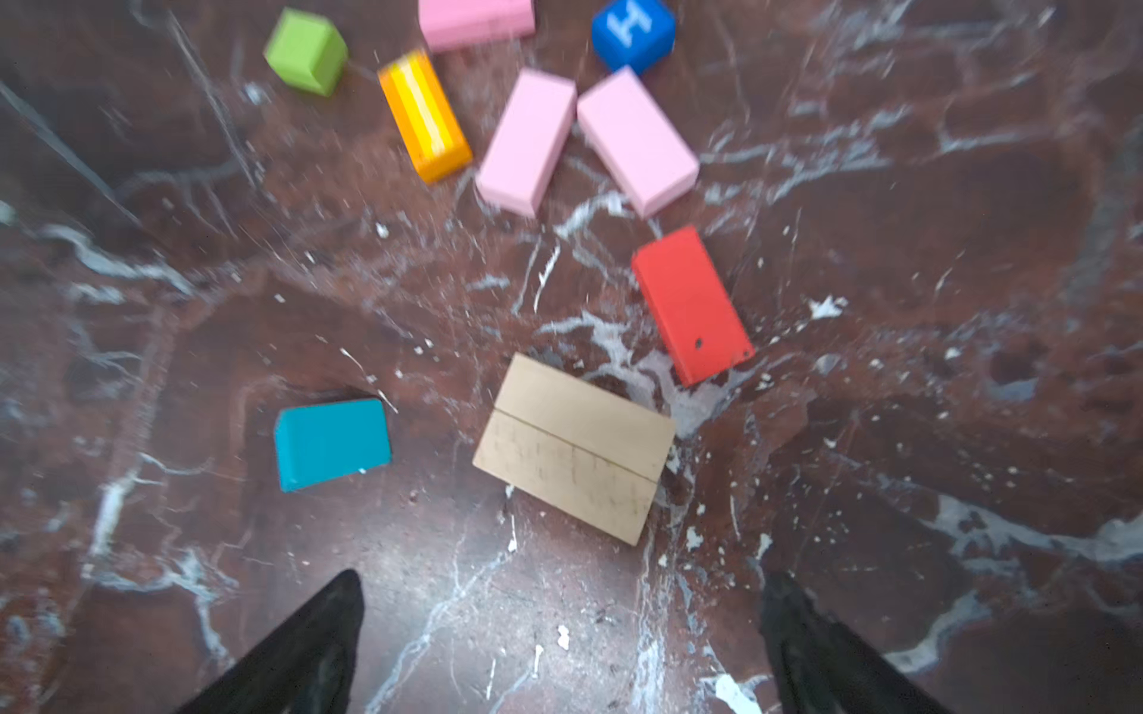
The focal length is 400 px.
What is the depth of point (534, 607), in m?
0.176
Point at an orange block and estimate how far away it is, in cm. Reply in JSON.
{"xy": [434, 142], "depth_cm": 20.1}
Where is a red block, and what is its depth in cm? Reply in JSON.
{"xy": [700, 325], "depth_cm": 17.1}
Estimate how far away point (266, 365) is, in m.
0.212
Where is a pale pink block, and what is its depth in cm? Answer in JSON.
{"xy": [454, 25], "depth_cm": 21.3}
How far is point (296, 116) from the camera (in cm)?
23.3
